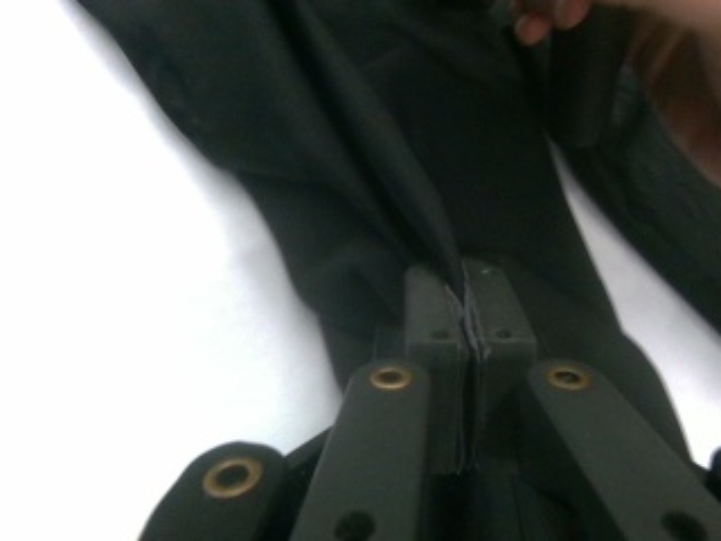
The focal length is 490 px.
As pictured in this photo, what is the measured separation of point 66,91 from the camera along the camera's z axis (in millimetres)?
145

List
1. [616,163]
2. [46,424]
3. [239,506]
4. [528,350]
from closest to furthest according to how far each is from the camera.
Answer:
[239,506] < [528,350] < [46,424] < [616,163]

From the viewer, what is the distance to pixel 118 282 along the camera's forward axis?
12.9cm

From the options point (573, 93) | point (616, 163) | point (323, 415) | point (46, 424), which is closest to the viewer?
point (46, 424)

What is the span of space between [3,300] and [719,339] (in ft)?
0.856

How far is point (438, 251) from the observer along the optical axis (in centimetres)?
10.9

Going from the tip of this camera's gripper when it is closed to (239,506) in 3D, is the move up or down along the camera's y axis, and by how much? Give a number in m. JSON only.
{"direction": "down", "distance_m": 0.018}

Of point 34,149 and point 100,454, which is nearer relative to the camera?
point 100,454

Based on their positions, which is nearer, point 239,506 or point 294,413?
point 239,506

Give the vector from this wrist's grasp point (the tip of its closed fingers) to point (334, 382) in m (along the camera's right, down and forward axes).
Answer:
(-0.027, 0.023, 0.024)

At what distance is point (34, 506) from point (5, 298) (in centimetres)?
4.7

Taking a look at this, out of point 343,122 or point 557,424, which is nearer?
point 557,424

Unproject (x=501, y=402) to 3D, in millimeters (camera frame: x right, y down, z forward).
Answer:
(23, 21, 77)

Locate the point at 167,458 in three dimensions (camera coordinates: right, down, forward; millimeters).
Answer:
(-44, 44, 118)

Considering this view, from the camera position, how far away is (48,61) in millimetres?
147

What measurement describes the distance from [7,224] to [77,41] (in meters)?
0.063

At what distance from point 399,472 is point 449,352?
27 mm

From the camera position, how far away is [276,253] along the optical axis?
0.467ft

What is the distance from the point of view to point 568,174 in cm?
21.2

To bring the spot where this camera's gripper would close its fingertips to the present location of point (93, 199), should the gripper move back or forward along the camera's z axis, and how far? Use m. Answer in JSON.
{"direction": "forward", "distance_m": 0.024}

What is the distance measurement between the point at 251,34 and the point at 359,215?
0.052m

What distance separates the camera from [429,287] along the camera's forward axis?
0.095m

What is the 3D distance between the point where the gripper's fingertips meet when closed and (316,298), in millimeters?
34

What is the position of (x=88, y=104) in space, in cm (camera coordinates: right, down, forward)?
(-7.7, -4.7, 14.6)

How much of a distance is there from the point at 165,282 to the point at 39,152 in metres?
0.048

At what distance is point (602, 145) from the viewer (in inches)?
8.48

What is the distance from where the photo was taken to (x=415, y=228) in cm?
11.8
